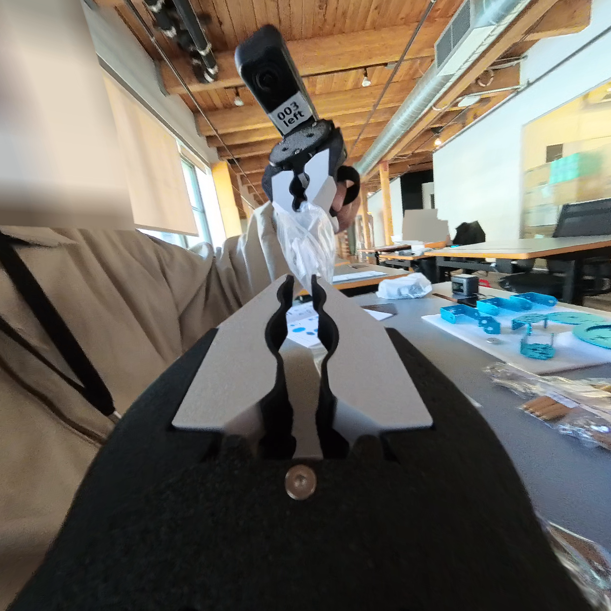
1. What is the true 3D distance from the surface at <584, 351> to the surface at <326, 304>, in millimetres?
Approx. 504 millimetres
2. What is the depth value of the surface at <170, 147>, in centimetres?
Approx. 333.9 centimetres
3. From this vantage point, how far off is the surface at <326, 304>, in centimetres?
Approx. 11.0 centimetres
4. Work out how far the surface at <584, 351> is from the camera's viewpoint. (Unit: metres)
Approx. 0.389 metres
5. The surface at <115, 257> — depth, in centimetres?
Approx. 32.9 centimetres
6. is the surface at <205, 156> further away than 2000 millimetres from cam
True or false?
True
